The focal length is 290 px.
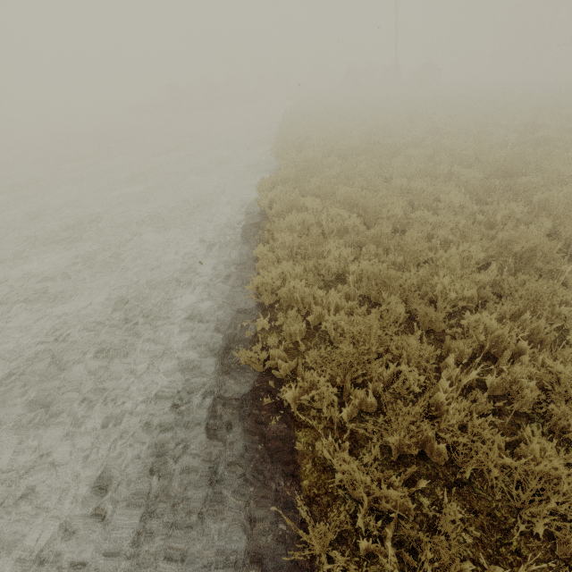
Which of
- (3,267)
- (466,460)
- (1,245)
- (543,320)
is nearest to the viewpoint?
(466,460)

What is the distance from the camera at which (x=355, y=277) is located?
4723 mm

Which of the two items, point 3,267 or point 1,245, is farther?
point 1,245

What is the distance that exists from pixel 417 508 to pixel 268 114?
102 ft

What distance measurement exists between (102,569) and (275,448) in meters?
1.71

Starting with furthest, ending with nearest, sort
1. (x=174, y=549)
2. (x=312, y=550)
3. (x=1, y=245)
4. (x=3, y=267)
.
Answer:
(x=1, y=245) > (x=3, y=267) > (x=174, y=549) > (x=312, y=550)

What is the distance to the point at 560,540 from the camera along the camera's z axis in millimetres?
2203

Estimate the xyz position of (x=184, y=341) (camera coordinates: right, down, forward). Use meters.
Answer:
(-1.56, 0.86, 4.39)

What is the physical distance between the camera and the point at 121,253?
22.2 ft

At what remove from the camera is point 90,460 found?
3135 mm

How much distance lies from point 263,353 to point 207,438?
1090 mm

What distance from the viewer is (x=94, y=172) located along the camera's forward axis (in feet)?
43.9

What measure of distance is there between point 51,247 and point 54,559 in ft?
23.2

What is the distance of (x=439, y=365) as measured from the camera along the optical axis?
3.61m

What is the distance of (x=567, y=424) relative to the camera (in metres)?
2.76

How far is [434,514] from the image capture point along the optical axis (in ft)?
8.00

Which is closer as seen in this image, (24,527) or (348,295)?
(24,527)

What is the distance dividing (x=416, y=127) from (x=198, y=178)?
36.5 feet

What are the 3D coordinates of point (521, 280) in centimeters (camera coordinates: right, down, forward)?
(353, -9, 429)

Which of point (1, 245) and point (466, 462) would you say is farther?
point (1, 245)

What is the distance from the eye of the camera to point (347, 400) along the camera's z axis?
10.8 feet
